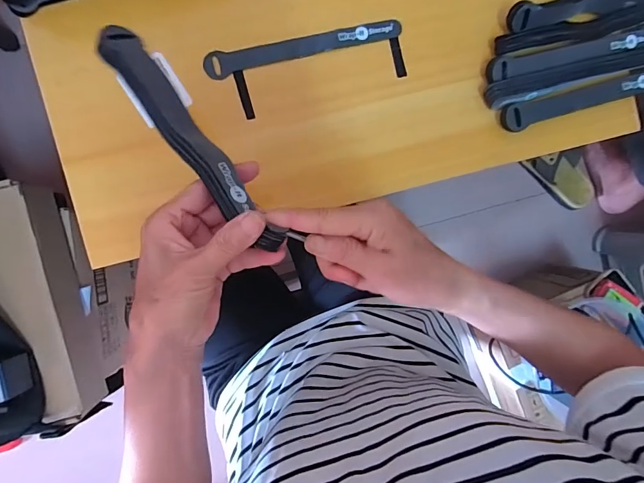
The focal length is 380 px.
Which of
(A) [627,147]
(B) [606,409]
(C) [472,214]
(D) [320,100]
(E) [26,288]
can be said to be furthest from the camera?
(C) [472,214]

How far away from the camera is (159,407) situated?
26.4cm

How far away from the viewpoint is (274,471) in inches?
10.44

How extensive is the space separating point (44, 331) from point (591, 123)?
71.4 centimetres

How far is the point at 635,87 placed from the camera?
39.7cm

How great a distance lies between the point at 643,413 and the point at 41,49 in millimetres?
566

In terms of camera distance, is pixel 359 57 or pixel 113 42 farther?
pixel 359 57

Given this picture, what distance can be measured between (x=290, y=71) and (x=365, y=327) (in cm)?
28.0

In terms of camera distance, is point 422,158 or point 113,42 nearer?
point 113,42

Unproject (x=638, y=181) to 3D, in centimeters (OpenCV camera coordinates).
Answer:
(70.3, -13.2, 83.2)

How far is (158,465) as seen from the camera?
0.911 feet

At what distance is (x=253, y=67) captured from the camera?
1.252 ft

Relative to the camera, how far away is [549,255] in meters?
0.964

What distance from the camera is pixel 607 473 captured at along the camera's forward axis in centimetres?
20.3

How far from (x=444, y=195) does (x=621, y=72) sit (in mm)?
602

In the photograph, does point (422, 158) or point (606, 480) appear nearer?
point (606, 480)

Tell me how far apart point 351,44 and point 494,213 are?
2.461 feet

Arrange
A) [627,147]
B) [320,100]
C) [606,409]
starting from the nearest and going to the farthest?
[606,409] < [320,100] < [627,147]

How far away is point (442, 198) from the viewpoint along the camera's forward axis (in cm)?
99.9

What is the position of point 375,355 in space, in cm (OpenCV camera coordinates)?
(5.8, 12.4, 41.4)

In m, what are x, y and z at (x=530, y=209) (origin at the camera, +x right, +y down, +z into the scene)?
(0.527, -0.080, 0.950)

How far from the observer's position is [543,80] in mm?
388

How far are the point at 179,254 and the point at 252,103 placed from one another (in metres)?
0.202
